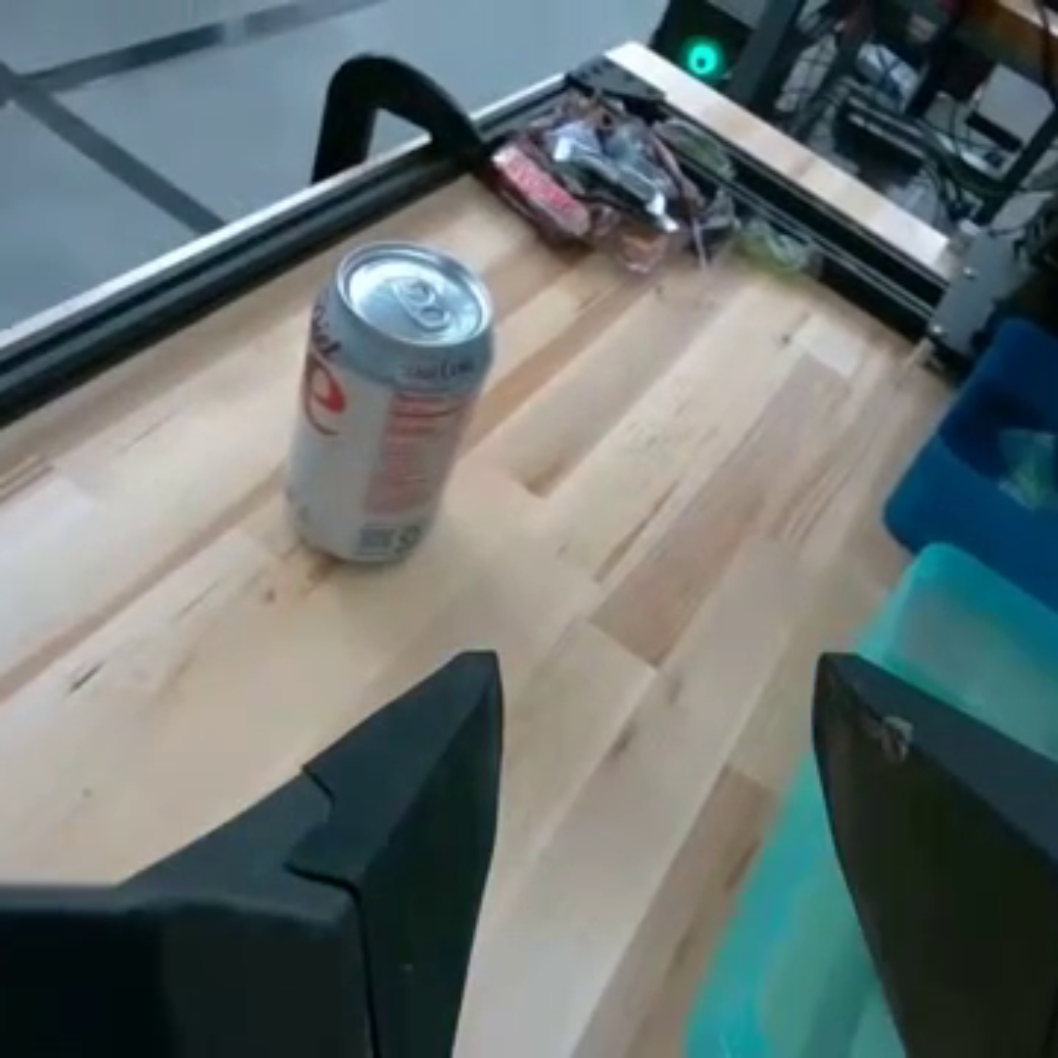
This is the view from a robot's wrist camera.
<question>real length of the can at (395, 365)?</question>
<answer>Approximately 5.0 in.</answer>
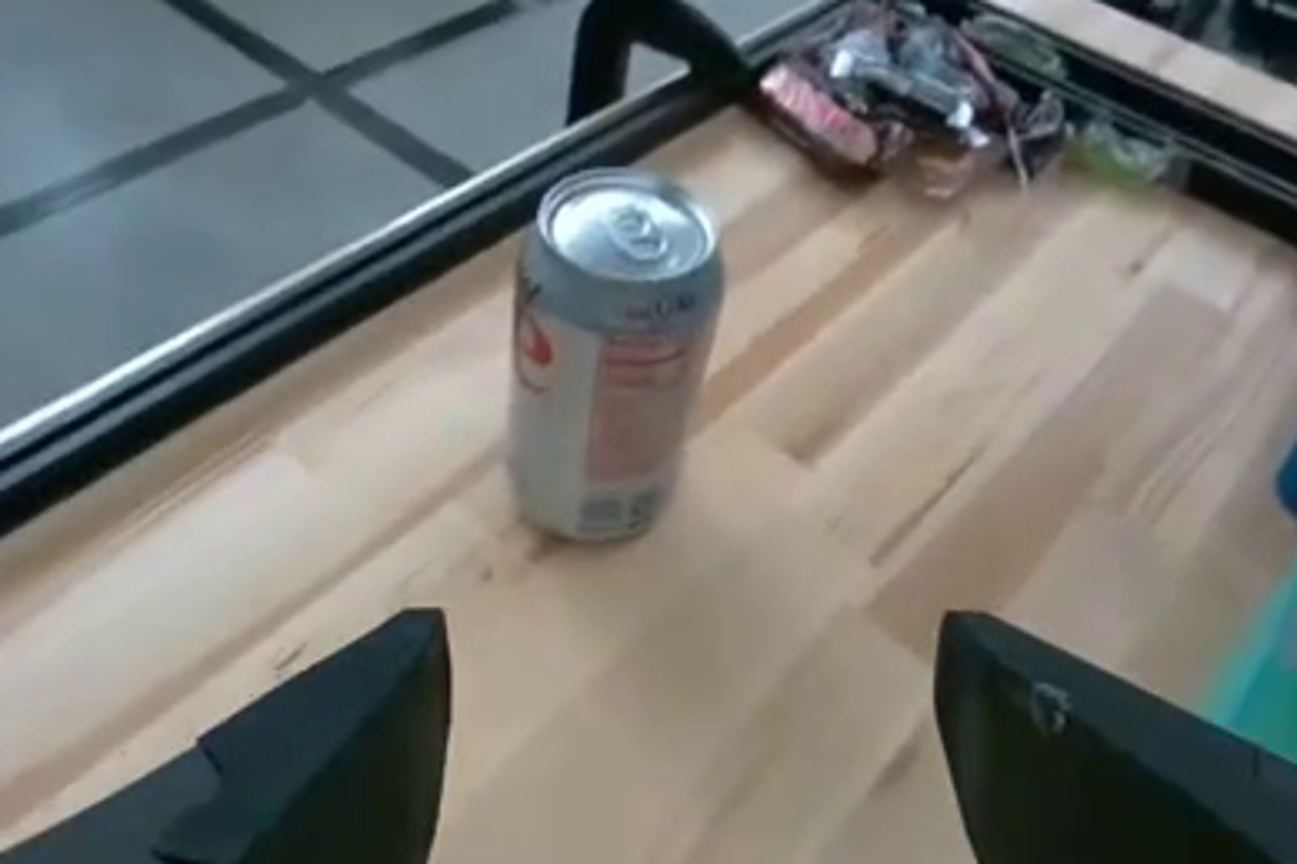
<question>real length of the silver can?</question>
<answer>Approximately 5.1 in.</answer>
